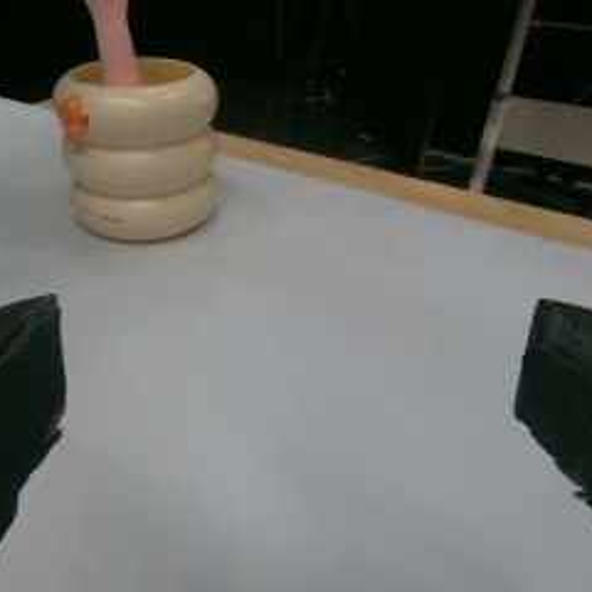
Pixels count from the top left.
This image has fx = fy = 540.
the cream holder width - 0.10 metres
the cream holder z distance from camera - 0.32 metres
